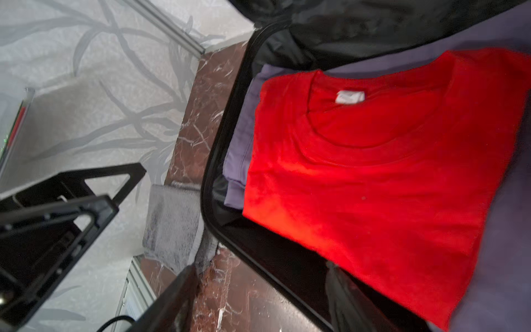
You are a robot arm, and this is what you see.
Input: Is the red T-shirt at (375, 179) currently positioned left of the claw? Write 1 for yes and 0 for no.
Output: 0
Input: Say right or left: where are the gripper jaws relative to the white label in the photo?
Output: left
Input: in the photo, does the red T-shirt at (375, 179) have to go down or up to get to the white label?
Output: up
